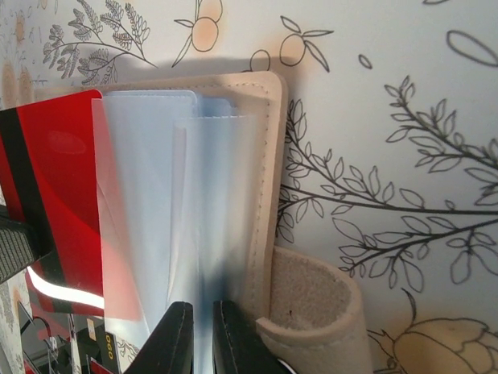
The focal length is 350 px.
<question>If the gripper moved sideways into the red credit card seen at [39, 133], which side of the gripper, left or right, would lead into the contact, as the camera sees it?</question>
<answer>left</answer>
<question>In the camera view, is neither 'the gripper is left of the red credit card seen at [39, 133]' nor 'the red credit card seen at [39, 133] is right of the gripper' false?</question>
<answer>no</answer>
